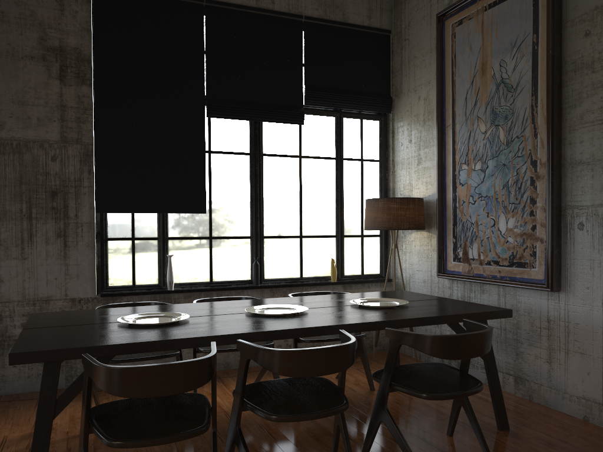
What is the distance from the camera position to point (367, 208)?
6.37 meters

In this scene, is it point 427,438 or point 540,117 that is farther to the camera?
point 540,117

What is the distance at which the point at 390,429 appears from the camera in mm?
3634

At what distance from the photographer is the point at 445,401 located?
5.09 metres

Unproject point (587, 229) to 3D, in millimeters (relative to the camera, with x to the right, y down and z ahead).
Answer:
(2460, -112, 4490)

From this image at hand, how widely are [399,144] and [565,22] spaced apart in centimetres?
270

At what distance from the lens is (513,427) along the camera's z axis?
4397 mm

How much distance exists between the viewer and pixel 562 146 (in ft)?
15.4

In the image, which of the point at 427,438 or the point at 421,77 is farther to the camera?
the point at 421,77

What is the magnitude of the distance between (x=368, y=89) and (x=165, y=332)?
15.8 ft

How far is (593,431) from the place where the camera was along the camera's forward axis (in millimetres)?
4307

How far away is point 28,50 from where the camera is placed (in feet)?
17.8

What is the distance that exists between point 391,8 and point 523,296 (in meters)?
4.34

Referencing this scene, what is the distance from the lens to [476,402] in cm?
505

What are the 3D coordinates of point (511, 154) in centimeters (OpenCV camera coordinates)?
(208, -88, 518)

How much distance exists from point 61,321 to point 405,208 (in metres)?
3.86

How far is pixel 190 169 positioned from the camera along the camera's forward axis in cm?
612

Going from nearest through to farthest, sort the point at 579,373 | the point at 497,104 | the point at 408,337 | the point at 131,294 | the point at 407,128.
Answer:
1. the point at 408,337
2. the point at 579,373
3. the point at 497,104
4. the point at 131,294
5. the point at 407,128

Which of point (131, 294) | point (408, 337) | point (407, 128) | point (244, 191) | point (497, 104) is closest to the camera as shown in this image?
point (408, 337)

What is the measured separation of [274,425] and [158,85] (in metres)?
3.93

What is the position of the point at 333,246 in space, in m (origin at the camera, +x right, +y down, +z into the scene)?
(0.42, 0.05, 6.97)

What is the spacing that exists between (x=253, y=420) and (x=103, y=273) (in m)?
2.47
